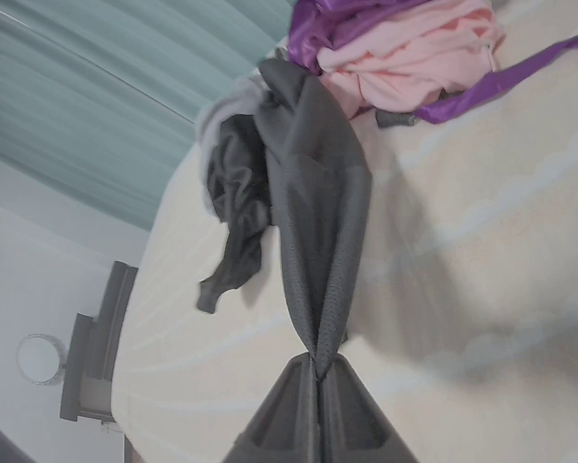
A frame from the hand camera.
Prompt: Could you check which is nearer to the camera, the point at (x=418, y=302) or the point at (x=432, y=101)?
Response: point at (x=418, y=302)

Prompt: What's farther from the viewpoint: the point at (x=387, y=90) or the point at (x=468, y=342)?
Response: point at (x=387, y=90)

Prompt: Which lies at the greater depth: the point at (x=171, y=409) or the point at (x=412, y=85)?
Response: point at (x=171, y=409)

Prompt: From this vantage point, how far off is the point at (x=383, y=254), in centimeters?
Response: 17.0

